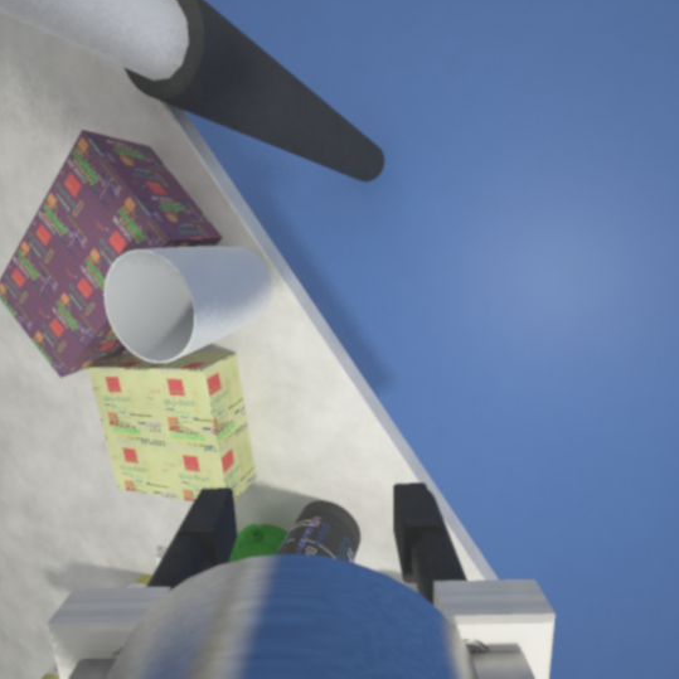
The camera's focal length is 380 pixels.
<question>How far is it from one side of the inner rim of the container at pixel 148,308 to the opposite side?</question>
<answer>roughly 3.1 in</answer>
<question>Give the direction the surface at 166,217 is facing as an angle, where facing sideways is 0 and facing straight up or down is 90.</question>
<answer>roughly 0°</answer>
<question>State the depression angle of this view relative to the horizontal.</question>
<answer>roughly 65°</answer>
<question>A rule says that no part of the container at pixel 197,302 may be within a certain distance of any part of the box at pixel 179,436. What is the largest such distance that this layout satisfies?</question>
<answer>roughly 1.2 in</answer>
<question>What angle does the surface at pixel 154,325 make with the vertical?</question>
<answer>roughly 1°</answer>
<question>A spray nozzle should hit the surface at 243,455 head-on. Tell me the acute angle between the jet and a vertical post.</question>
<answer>roughly 90°</answer>
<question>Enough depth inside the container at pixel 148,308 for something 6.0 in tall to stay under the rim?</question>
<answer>no</answer>
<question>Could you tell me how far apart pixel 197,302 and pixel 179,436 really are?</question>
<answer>roughly 7.1 in</answer>
